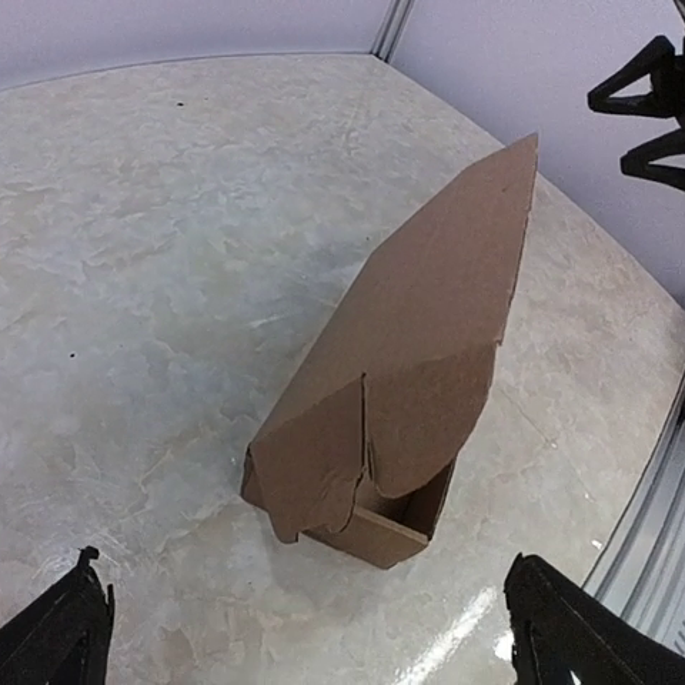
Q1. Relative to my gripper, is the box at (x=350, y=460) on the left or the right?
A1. right

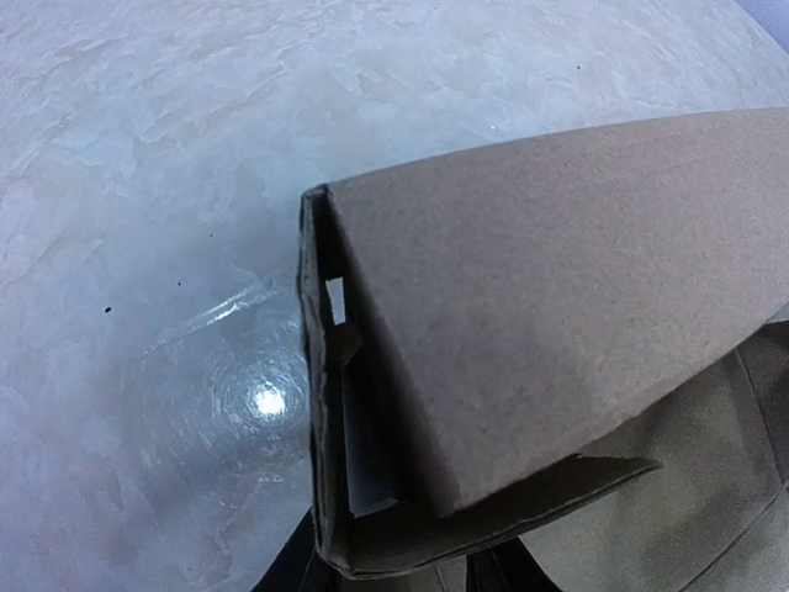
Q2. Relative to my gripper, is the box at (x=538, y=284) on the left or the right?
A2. right

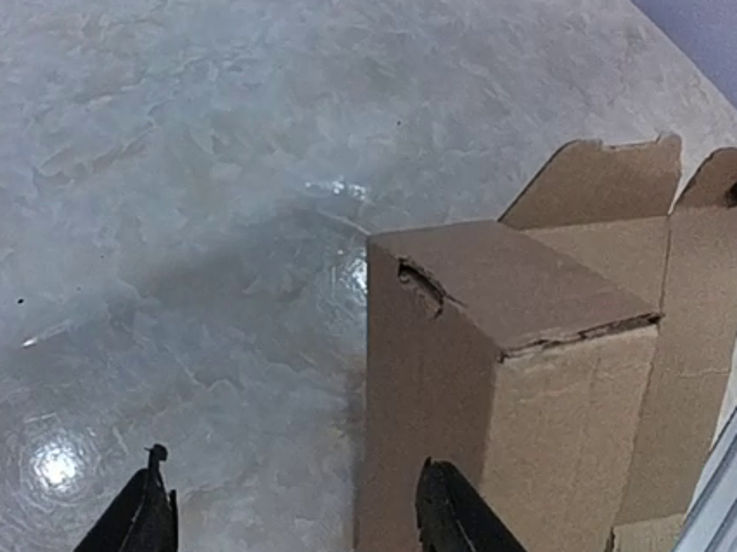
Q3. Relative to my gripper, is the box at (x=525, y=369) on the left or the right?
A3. right

